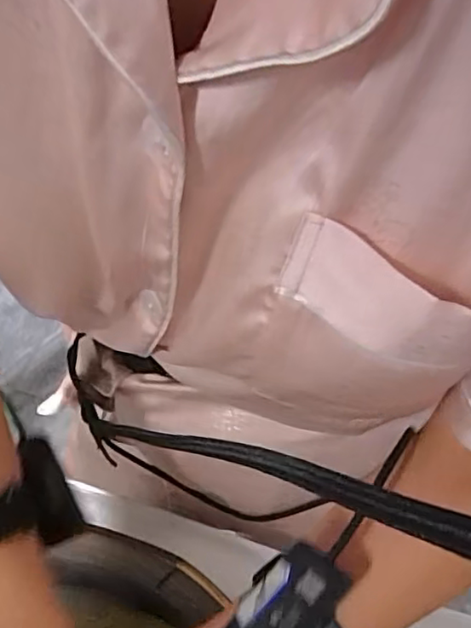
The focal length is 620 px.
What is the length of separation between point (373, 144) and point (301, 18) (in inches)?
1.56

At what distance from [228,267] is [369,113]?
3.63 inches

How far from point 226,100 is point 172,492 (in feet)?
1.292

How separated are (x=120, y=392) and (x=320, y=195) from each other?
10.78 inches

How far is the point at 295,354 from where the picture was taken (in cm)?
25.3

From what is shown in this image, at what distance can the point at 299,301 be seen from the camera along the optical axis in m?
0.235

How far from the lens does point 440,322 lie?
0.202 meters

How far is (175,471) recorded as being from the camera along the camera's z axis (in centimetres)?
48.8

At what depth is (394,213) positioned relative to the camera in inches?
8.12

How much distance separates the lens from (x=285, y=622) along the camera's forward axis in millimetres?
260

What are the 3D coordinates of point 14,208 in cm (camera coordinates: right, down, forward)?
(-8.6, -3.6, 26.3)

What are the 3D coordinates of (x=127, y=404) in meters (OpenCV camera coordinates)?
(-0.079, 0.071, 0.454)

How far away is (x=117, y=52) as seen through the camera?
0.197 meters

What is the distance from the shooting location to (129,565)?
415 millimetres

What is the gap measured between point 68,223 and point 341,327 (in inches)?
4.66

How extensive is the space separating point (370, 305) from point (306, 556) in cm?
13.0

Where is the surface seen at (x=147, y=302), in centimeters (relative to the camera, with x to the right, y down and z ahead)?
(-4.1, -0.1, 30.7)

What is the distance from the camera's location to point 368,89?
0.634 ft
